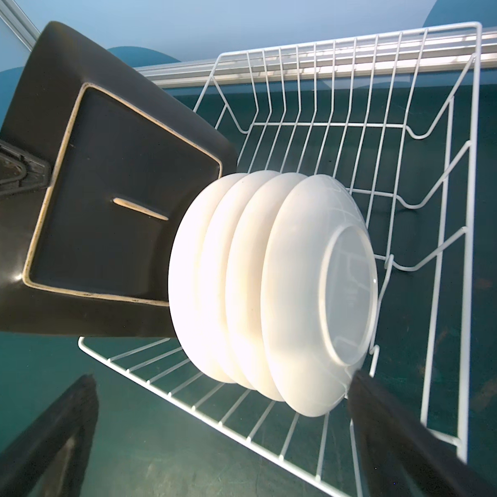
Question: Check whether the end effector's approach axis comes within 36 millimetres of the black plate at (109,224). Reply YES or NO.
Answer: NO

Question: Along the approach direction, how far must the gripper still advance to reach the black plate?
Answer: 125 millimetres

